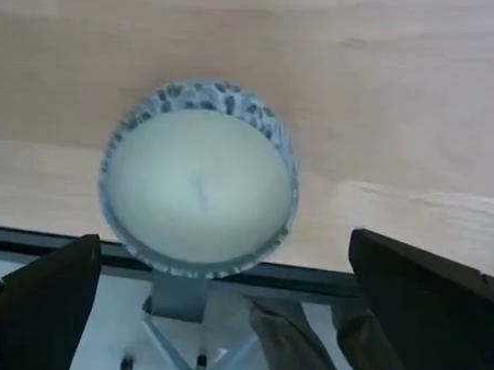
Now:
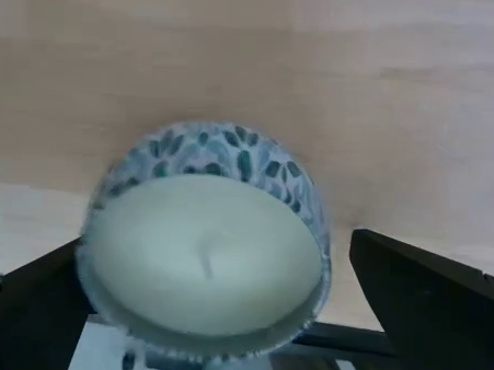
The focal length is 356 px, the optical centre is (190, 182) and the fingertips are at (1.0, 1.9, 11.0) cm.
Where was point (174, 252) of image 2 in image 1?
[174, 185]
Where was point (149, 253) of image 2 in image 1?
[153, 187]
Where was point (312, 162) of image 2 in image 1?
[287, 117]
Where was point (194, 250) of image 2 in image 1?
[190, 181]
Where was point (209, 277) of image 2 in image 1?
[205, 205]
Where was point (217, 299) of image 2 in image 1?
[208, 229]
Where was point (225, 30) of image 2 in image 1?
[218, 9]
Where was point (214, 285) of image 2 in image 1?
[206, 215]
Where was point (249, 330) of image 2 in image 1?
[235, 255]
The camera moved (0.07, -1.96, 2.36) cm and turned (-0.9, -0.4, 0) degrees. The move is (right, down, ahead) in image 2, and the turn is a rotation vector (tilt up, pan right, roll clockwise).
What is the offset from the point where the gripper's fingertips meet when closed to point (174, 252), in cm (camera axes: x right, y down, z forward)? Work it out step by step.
Same point in image 1: (174, 185)
Lens distortion: small
Without the rotation = (174, 185) rotated by (0.9, 0.4, 0) degrees = (176, 179)
Disparity in y = 179 - 252 = -73 px
Pixels from centre = 179 - 182 = -3 px
Depth = (focal length × move down - pixels from centre × move ahead) / disparity = (356 × (-1.96) - (-3) × 2.36) / (-73) = (-697.76 - (-7.08)) / (-73) = -690.68 / (-73) = 9.5 cm
Right of the camera = (x - centre x) × depth / focal length = (174 - 190) × 9.5 / 356 = -0.4 cm
Down from the camera = (y - centre y) × depth / focal length = (252 - 182) × 9.5 / 356 = 1.9 cm
Offset = (right, down, depth) - fingertips = (-0.4, 1.9, 9.5) - (1.0, 1.9, 11.0) = (-1.4, 0.0, -1.5) cm
Would closing now pinch that exact spot? yes
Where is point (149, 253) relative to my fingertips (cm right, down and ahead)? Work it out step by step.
Same point in image 1: (153, 187)
Lens distortion: small
Without the rotation = (153, 187) rotated by (0.9, 0.4, 0) degrees = (156, 181)
Disparity in y = 181 - 253 = -72 px
Pixels from centre = 181 - 182 = -1 px
Depth = (focal length × move down - pixels from centre × move ahead) / disparity = (356 × (-1.96) - (-1) × 2.36) / (-72) = (-697.76 - (-2.36)) / (-72) = -695.4 / (-72) = 9.7 cm
Right of the camera = (x - centre x) × depth / focal length = (149 - 190) × 9.7 / 356 = -1.1 cm
Down from the camera = (y - centre y) × depth / focal length = (253 - 182) × 9.7 / 356 = 1.9 cm
Offset = (right, down, depth) - fingertips = (-1.1, 1.9, 9.7) - (1.0, 1.9, 11.0) = (-2.1, 0.0, -1.3) cm
Would closing now pinch that exact spot? maybe
